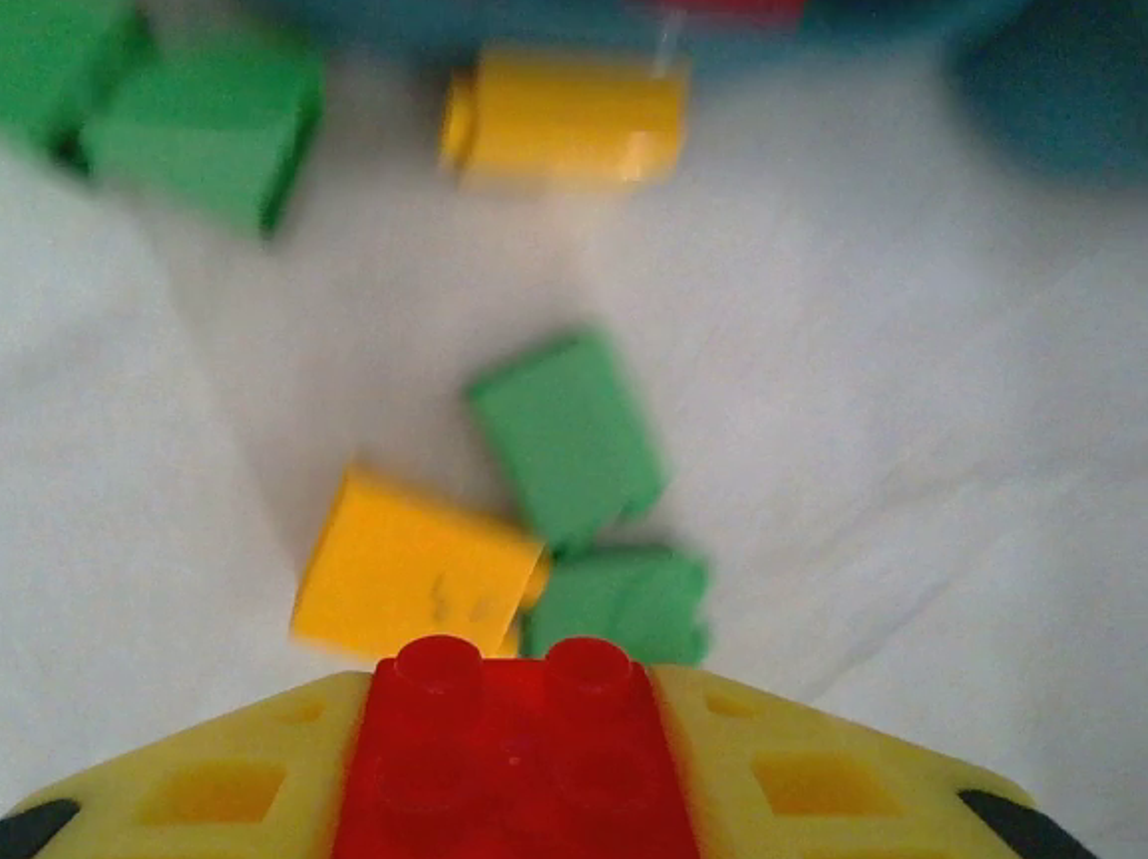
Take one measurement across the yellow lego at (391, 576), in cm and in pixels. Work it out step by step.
True size ≈ 3.9 cm
Edges: (317, 548), (510, 623)
Apparent size = √((510 − 317)² + (623 − 548)²) = 207 px
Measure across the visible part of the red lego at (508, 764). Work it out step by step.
True size ≈ 3.0 cm
Edges: (351, 764), (673, 764)
Apparent size = 673 − 351 = 322 px
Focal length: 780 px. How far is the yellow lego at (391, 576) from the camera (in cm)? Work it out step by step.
Distance = focal length × true size ÷ apparent size = 780 × 3.9 ÷ 207 = 14.7 cm
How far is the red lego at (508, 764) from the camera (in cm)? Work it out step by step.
Distance = focal length × true size ÷ apparent size = 780 × 3.0 ÷ 322 = 7.3 cm
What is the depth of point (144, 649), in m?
0.167
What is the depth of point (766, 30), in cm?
10.8
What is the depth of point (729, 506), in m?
0.189
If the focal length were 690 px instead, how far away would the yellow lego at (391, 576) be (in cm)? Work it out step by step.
Distance = focal length × true size ÷ apparent size = 690 × 3.9 ÷ 207 = 13.0 cm
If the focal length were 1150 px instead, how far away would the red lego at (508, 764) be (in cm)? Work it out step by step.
Distance = focal length × true size ÷ apparent size = 1150 × 3.0 ÷ 322 = 10.7 cm
